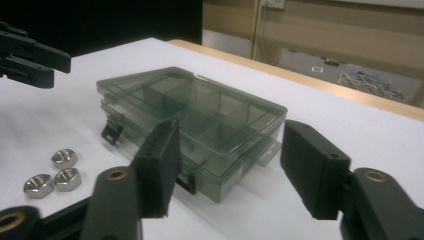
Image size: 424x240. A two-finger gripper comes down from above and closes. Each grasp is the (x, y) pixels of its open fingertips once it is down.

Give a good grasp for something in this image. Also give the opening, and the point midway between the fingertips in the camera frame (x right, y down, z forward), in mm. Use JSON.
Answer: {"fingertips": [[58, 199], [78, 168]], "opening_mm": 38, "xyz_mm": [-145, 64, 220]}

